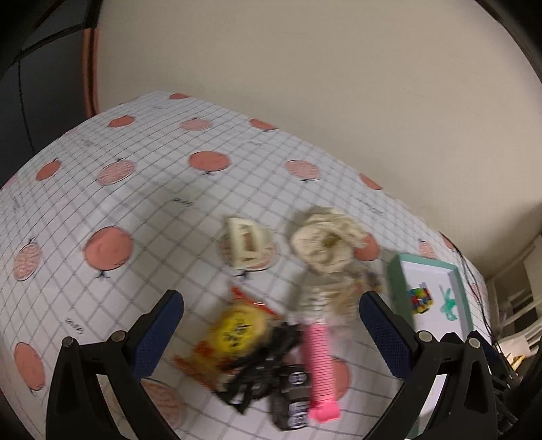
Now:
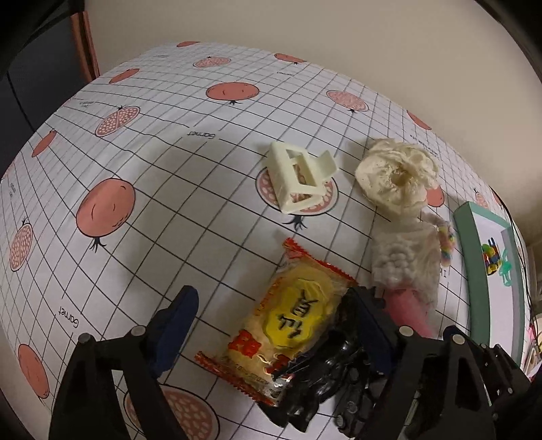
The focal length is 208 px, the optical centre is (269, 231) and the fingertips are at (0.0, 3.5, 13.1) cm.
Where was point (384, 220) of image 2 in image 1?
[312, 274]
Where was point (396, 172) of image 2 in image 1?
[328, 236]
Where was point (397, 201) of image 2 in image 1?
[323, 260]
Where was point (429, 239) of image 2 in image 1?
[346, 289]
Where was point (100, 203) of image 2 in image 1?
[104, 244]
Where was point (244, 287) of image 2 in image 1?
[205, 315]
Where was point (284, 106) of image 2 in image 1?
[247, 180]
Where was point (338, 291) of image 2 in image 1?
[267, 322]
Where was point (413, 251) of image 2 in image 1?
[328, 298]
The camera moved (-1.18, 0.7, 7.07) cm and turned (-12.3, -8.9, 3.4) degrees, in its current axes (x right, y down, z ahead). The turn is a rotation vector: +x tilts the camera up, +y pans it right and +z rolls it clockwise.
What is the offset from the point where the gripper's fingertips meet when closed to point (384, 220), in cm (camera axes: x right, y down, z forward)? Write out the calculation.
Match in image 1: (312, 274)
Lens distortion: too large to triangulate
Depth ≈ 16.9 cm
Right of the camera ≈ 10.6 cm
Down from the camera ≈ -1.0 cm
From the fingertips = (right, down, depth) - fingertips = (10.6, -1.0, 16.9) - (0.0, 3.5, 13.1) = (10.6, -4.5, 3.8) cm
Would closing now pinch that exact spot? no
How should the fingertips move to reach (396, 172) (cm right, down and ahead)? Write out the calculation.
Match in image 1: (328, 236)
Lens distortion: too large to triangulate
Depth ≈ 16.0 cm
Right of the camera ≈ 11.8 cm
Down from the camera ≈ -5.5 cm
From the fingertips = (right, down, depth) - fingertips = (11.8, -5.5, 16.0) - (0.0, 3.5, 13.1) = (11.8, -9.0, 2.9) cm
Would closing now pinch that exact spot? no
